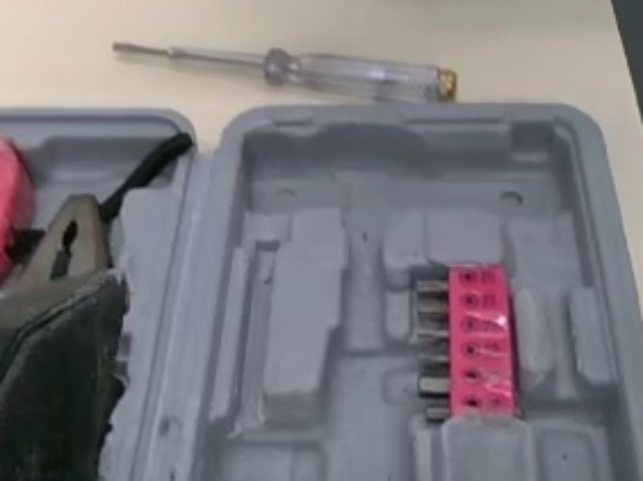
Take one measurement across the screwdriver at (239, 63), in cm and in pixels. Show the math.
Real size ≈ 13.0 cm
Opposite edges: (114, 50), (454, 87)
Apparent size = √((454 - 114)² + (87 - 50)²) = 342 px
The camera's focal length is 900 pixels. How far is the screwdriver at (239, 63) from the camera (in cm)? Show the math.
Depth = focal length · real size / apparent size = 900 · 13.0 / 342 = 34.2 cm
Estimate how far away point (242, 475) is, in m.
0.219
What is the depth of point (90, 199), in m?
0.271
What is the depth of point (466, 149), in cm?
28.4
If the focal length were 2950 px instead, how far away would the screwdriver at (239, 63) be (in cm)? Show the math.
Depth = focal length · real size / apparent size = 2950 · 13.0 / 342 = 112.1 cm
